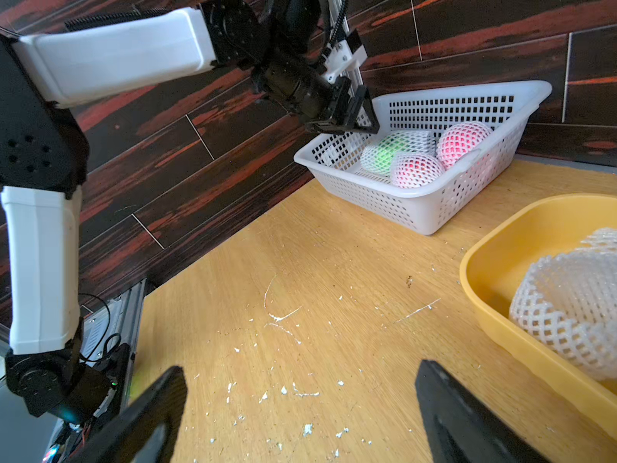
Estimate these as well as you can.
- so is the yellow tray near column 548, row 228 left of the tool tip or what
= No
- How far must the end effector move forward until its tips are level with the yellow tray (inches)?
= 7.1
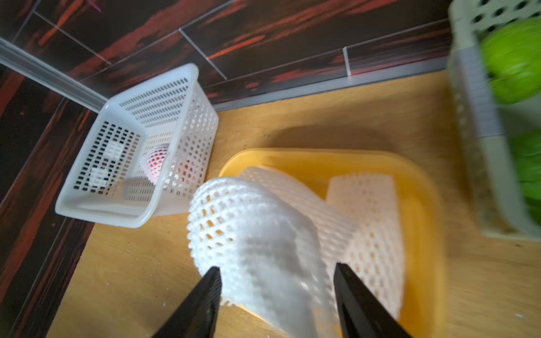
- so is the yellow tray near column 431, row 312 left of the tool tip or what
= No
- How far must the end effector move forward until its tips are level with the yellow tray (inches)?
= 0.7
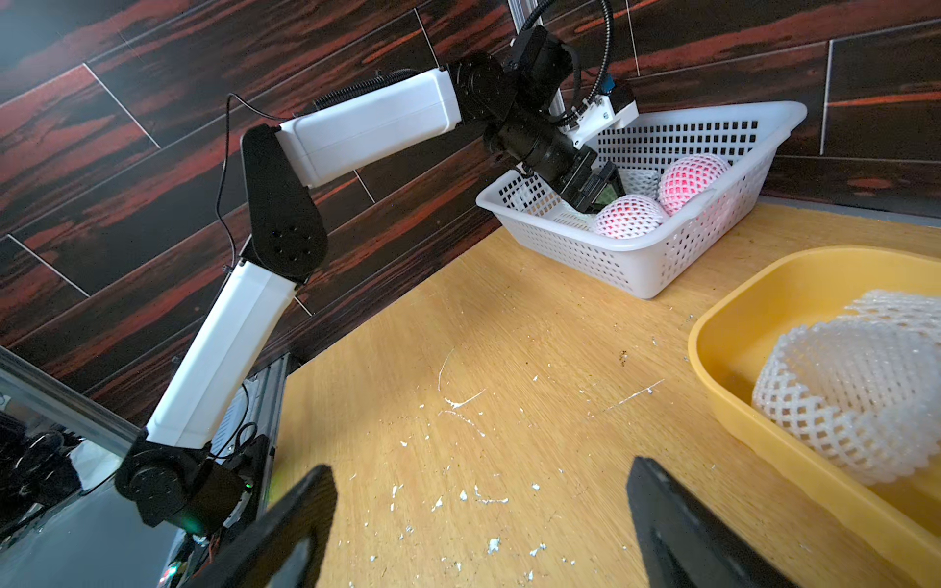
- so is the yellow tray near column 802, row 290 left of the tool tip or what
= No
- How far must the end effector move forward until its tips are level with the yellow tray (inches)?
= 7.0
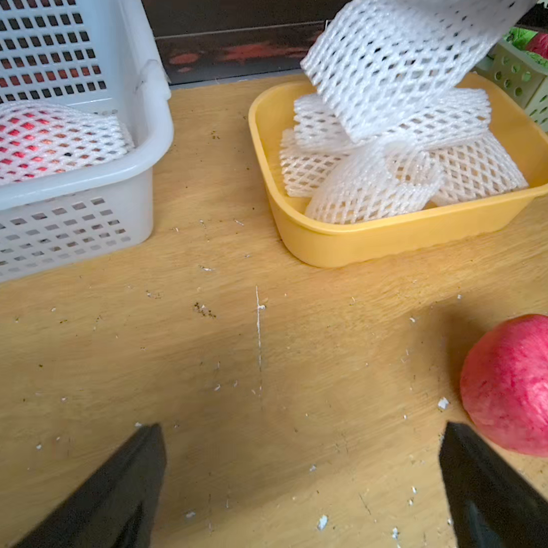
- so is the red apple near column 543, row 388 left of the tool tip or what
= No
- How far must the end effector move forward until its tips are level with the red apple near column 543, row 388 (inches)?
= 2.4
